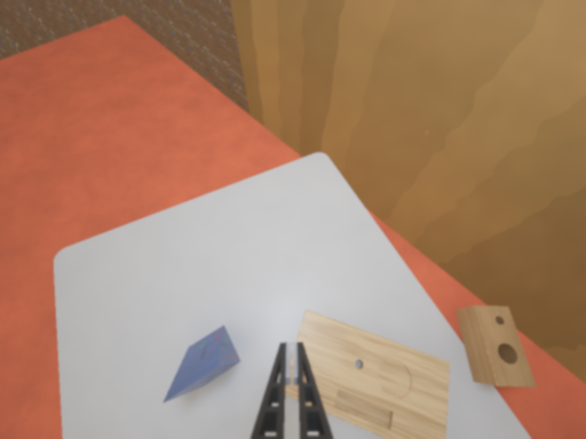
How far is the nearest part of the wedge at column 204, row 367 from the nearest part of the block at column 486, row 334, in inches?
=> 10 inches
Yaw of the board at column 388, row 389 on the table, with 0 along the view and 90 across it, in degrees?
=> 71 deg
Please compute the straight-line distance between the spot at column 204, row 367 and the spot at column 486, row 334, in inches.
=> 11 inches
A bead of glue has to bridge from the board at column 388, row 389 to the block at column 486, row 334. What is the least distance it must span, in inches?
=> 1 inch
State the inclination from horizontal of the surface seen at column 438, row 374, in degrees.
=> 0 deg
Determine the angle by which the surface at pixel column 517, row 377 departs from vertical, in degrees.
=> 90 deg
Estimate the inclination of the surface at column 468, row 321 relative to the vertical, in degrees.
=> 0 deg
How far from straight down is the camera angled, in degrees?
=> 28 deg
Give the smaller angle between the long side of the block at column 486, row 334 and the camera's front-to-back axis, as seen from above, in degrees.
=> 1 deg
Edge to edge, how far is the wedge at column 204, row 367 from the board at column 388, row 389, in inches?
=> 2 inches
